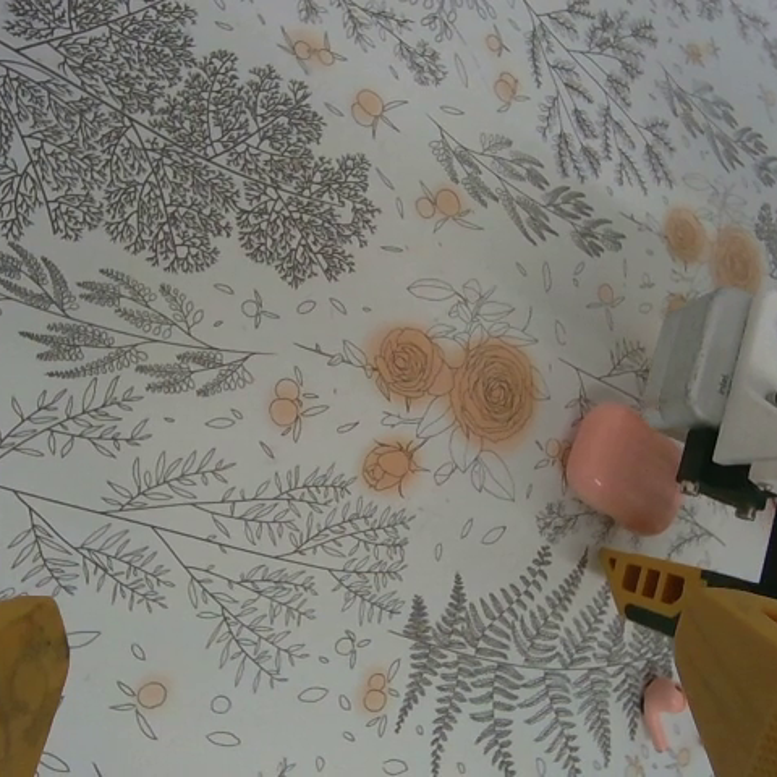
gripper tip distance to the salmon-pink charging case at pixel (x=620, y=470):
19.7 cm
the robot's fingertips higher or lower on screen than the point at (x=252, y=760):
higher
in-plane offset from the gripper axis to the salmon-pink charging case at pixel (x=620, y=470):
10.4 cm to the right, 7.0 cm down
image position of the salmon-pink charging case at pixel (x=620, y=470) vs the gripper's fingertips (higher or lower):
higher
